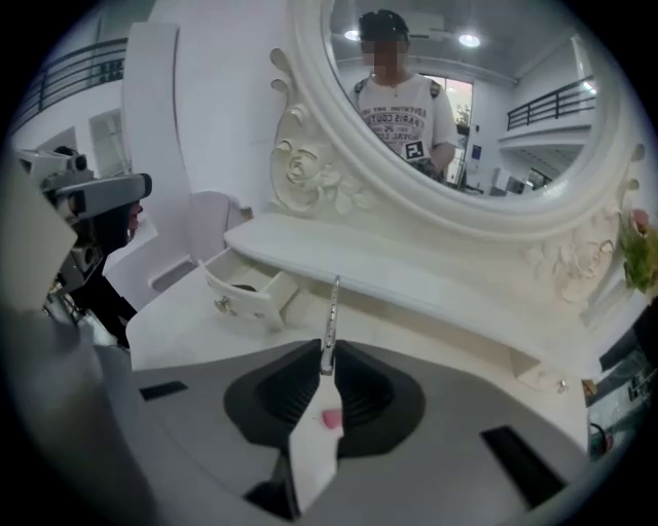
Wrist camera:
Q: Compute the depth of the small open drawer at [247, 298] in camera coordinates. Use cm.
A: 17.4 centimetres
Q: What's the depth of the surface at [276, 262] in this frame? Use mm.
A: 201 millimetres
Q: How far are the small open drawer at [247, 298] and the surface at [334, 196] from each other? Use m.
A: 0.204 metres
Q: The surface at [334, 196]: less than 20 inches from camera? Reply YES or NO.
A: YES
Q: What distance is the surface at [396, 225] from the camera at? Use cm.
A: 22.6 centimetres
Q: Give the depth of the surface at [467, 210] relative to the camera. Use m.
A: 0.154 metres
